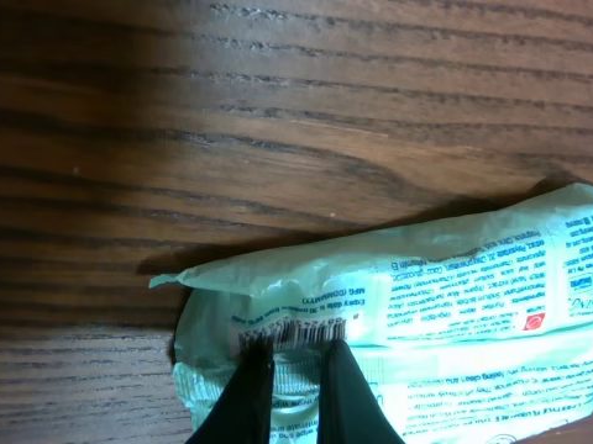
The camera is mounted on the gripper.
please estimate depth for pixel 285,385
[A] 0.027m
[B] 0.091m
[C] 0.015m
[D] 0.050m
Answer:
B
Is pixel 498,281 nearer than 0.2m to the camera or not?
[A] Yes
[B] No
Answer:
A
